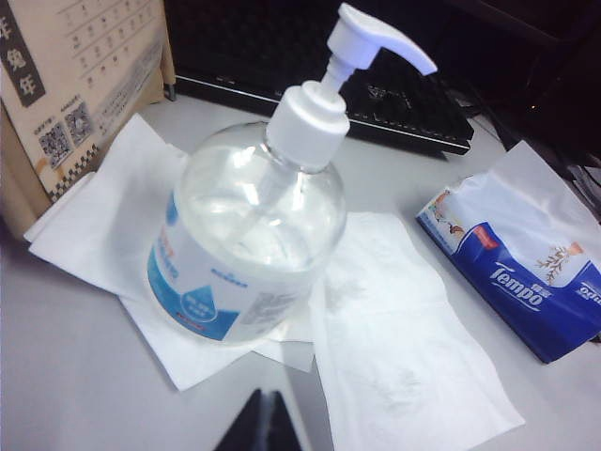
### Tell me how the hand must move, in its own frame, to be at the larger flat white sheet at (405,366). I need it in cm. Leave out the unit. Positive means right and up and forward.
+6.9, -13.1, +13.1

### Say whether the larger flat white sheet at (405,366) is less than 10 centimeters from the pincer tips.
Nope

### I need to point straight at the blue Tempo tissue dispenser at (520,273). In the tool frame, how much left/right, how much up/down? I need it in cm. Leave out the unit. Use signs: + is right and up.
+17.3, -11.6

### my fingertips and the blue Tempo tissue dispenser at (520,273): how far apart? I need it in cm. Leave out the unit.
29.8

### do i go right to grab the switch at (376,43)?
Yep

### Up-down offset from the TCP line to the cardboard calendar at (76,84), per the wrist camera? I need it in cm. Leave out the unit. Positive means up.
+3.7

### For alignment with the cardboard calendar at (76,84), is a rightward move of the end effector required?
Nope

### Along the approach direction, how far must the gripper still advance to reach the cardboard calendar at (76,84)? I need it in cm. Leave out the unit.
16.0

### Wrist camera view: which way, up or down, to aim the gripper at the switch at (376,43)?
up

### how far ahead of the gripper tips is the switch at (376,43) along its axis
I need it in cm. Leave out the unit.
9.8

